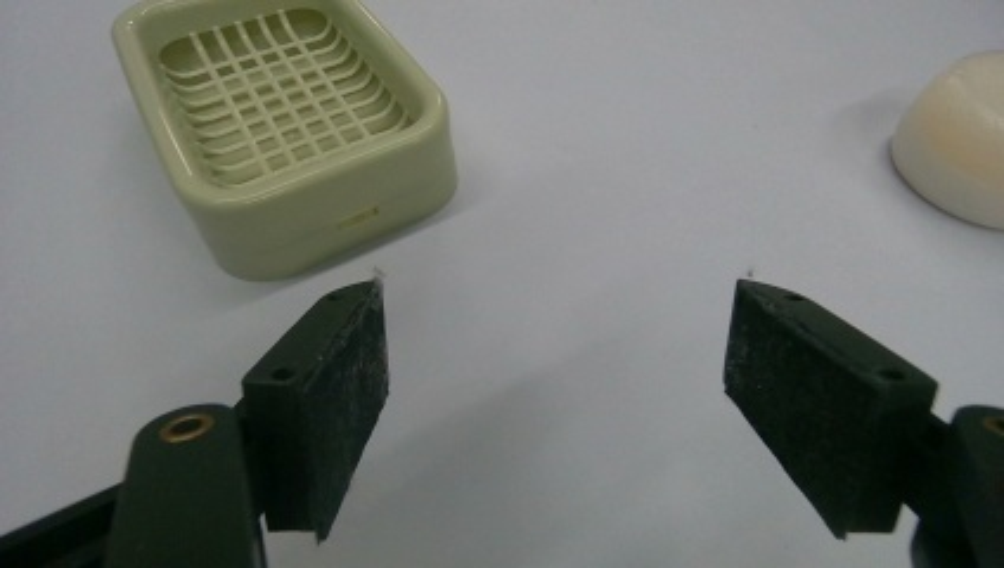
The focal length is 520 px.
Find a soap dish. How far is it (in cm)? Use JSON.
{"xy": [290, 102], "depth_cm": 18.3}
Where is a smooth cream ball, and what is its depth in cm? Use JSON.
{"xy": [950, 133], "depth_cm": 17.6}
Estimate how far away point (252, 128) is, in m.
0.18
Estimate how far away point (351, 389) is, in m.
0.08
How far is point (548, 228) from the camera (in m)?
0.18
